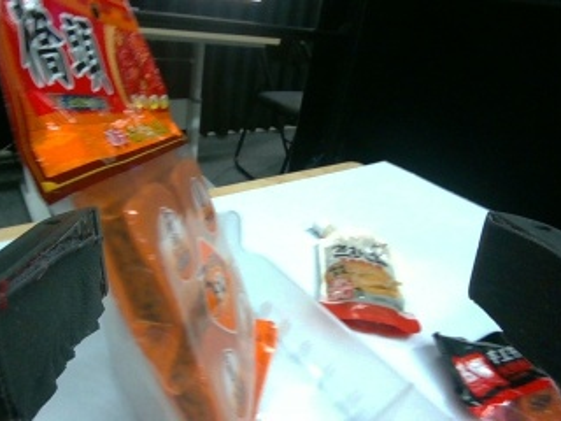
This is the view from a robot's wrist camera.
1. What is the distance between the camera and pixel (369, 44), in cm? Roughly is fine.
Roughly 148 cm.
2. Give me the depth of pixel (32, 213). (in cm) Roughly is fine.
Roughly 141 cm.
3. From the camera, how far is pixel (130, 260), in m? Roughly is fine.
Roughly 0.13 m.
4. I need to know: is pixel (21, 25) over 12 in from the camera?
No.
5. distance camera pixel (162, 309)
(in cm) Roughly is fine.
Roughly 14 cm.
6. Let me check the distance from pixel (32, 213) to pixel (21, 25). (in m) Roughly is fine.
Roughly 1.56 m.
